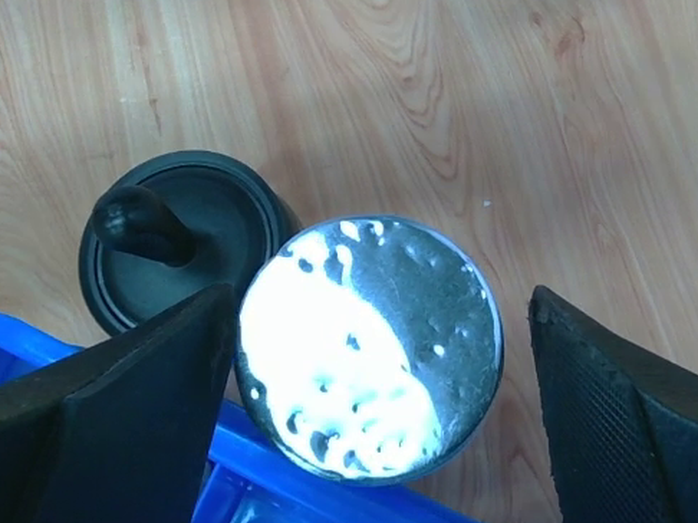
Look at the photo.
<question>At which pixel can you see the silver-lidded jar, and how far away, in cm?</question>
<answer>x=368, y=346, 12.8 centimeters</answer>
